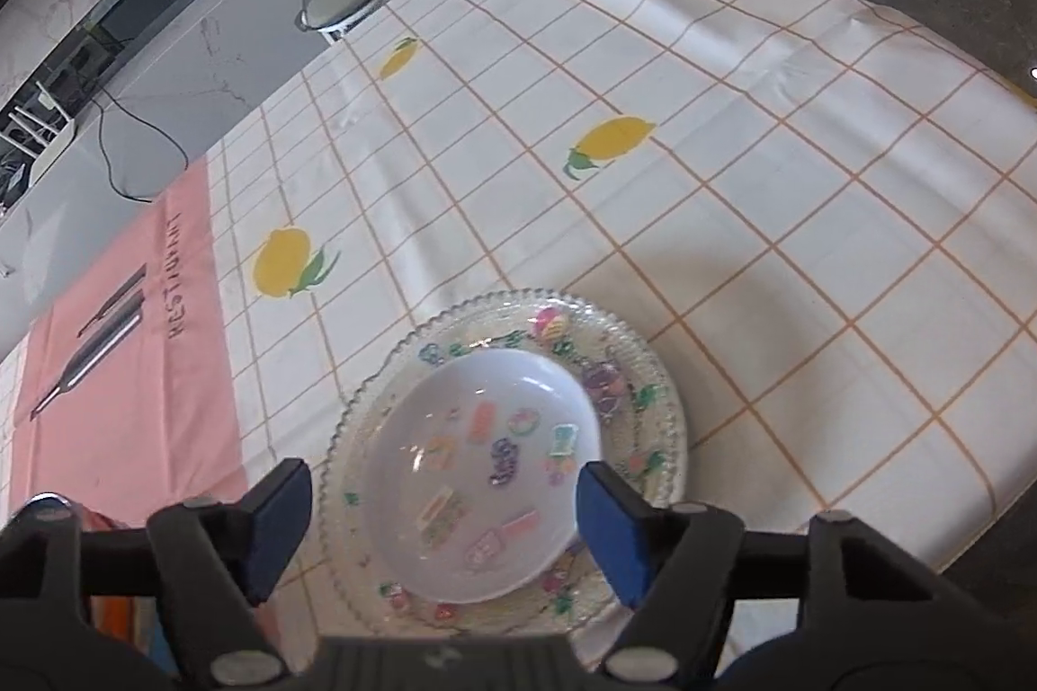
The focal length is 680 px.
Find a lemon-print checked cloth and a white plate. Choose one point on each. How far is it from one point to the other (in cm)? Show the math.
Lemon-print checked cloth: pixel (889, 286), depth ≈ 20.3 cm
White plate: pixel (474, 464), depth ≈ 24.4 cm
Offset in the image plane ≈ 16.1 cm
Depth offset = 24.4 - 20.3 = 4.1 cm
Distance = sqrt(offset in the image plane^2 + depth offset^2) = sqrt(16.1^2 + 4.1^2) = 16.6 cm
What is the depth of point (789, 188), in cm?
24.7
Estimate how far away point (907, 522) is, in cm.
16.3
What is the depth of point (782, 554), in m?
0.08
